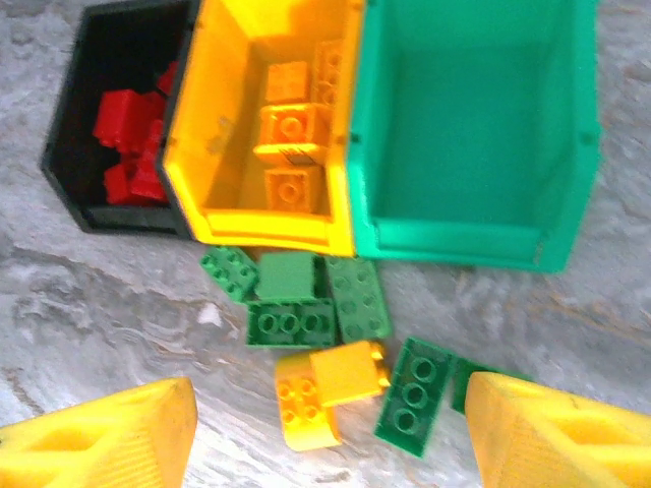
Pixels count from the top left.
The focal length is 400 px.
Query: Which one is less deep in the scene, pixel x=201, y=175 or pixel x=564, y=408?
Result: pixel x=564, y=408
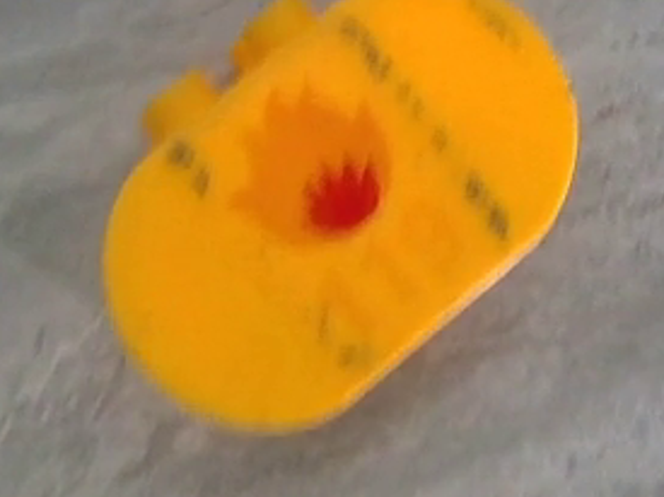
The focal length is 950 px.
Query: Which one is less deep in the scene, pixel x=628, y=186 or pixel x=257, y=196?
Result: pixel x=257, y=196
